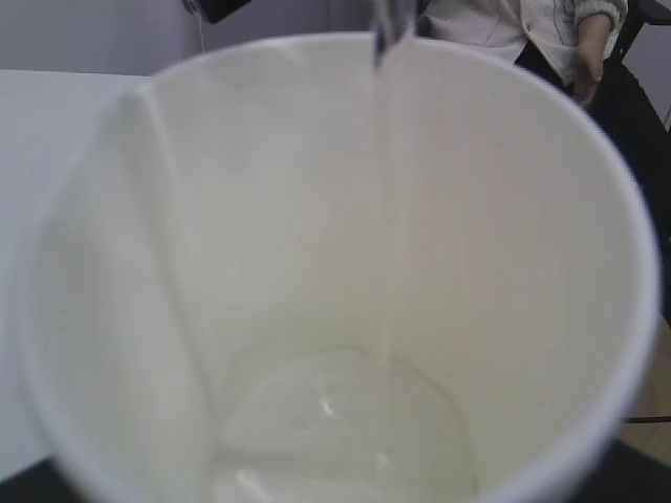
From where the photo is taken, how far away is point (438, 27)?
109.4cm

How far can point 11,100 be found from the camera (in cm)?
52.2

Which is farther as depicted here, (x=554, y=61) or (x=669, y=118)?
(x=669, y=118)

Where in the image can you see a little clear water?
[336, 430]

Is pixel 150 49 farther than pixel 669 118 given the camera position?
No

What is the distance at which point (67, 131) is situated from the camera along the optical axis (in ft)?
1.568

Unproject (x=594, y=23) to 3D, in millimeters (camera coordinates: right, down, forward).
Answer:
(515, -419, 1034)

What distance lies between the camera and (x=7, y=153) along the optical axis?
0.444m

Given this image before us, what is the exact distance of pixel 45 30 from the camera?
0.732 meters

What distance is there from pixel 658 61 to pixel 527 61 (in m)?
0.537

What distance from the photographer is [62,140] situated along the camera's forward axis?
464 millimetres

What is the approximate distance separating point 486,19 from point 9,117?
904 millimetres

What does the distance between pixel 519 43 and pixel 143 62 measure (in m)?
0.768

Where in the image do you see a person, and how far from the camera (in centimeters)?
(524, 31), 107.1 centimeters

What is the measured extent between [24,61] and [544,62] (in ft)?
3.196

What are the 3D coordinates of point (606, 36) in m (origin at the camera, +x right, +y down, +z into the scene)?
(0.538, -0.394, 1.034)

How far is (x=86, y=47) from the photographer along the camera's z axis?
833 millimetres

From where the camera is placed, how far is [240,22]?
51.93 inches
